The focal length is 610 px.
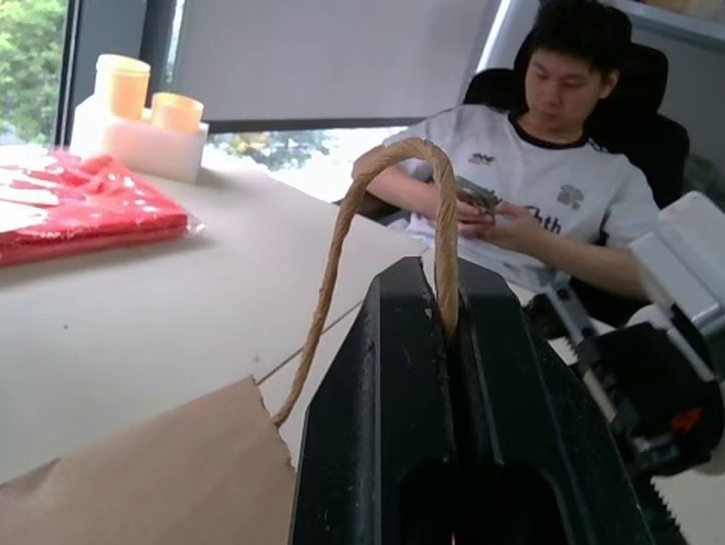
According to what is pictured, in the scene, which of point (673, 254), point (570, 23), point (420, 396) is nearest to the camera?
point (420, 396)

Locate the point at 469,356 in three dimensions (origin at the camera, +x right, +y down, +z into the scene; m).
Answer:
(0.012, 0.009, 0.068)

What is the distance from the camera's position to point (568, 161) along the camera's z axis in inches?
43.47

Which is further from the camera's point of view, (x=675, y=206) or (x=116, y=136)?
(x=116, y=136)

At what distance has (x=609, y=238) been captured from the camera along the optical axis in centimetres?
109.9

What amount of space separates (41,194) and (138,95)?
224 millimetres

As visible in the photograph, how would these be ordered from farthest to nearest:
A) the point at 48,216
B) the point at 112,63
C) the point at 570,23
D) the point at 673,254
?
the point at 570,23 > the point at 112,63 > the point at 48,216 > the point at 673,254

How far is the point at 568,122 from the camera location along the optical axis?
1.079 meters

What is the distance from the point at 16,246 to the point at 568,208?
2.997ft

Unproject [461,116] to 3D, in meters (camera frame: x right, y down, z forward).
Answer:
(0.199, -0.313, 1.189)

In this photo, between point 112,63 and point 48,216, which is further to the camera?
point 112,63

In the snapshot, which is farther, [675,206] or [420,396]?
[675,206]

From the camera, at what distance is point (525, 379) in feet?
0.214

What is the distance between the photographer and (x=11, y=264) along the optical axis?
0.449 m

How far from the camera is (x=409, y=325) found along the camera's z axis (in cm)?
7.1

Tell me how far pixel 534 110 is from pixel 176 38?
2.101 ft

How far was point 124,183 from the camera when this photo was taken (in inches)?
23.05

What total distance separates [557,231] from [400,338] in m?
1.088

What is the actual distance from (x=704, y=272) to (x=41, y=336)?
37.9cm

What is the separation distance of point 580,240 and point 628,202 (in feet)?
0.375

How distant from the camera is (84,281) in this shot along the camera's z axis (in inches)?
18.35

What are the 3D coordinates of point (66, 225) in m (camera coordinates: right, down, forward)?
(-0.234, -0.038, 0.475)

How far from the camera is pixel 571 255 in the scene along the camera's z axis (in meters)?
1.010
